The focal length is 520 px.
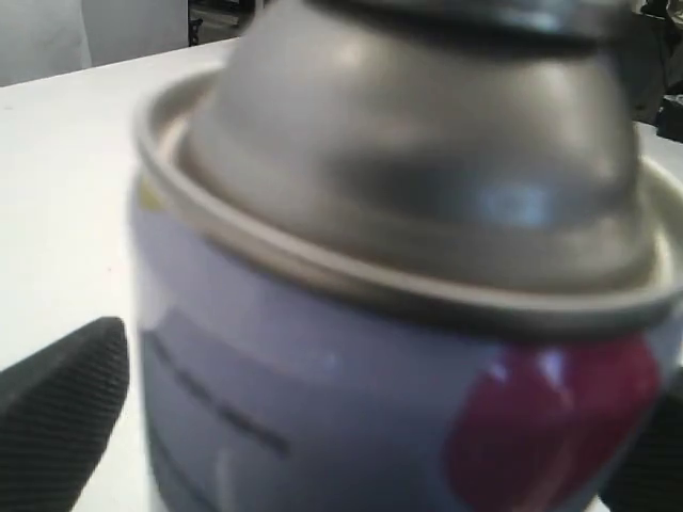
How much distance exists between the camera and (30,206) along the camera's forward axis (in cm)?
27.0

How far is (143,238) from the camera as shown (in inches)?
9.44

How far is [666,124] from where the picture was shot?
56.5cm

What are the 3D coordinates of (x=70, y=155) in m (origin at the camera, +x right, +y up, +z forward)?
(-0.164, 0.047, 0.324)

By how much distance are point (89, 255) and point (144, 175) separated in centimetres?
6.0

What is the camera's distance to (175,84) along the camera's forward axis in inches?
17.19

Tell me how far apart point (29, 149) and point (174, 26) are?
0.530 meters

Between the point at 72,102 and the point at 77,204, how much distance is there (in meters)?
0.153

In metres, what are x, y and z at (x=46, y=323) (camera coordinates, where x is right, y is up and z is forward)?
(-0.113, -0.035, 0.204)

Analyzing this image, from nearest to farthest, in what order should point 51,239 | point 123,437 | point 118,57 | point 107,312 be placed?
point 123,437 < point 107,312 < point 51,239 < point 118,57

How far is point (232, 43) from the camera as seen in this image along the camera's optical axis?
0.643 meters

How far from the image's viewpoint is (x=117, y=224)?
0.882 ft

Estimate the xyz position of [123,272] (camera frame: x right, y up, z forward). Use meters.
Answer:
(-0.097, -0.018, 0.238)

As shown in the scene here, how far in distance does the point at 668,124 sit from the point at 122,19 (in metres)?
0.648

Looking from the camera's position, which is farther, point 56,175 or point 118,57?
point 118,57

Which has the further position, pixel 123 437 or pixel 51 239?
pixel 51 239

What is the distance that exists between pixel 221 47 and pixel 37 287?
1.503ft

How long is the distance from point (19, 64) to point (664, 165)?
1.998 feet

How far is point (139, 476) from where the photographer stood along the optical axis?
15.9 cm

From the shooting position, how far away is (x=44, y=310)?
209 mm

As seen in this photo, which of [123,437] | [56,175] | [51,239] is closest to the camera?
[123,437]

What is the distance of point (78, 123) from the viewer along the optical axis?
36.6 cm
